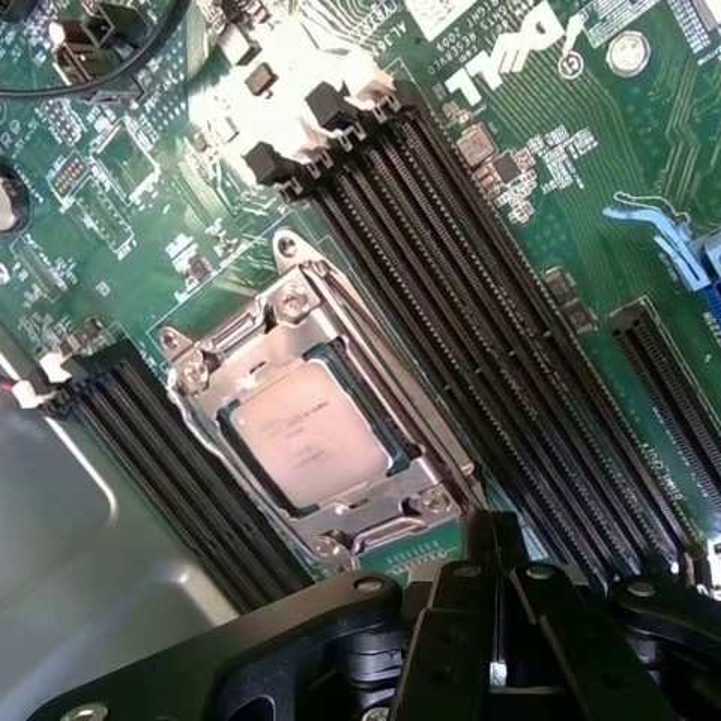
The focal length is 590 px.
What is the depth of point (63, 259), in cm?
18.8
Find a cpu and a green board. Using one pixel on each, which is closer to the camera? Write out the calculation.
Cpu: at (313, 433), depth ≈ 17.2 cm
Green board: at (640, 181), depth ≈ 12.7 cm
Depths: 12.7 < 17.2
Closer to the camera: green board
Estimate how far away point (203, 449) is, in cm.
19.7
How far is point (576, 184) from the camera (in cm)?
13.1
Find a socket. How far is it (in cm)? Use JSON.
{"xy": [358, 512], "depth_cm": 18.1}
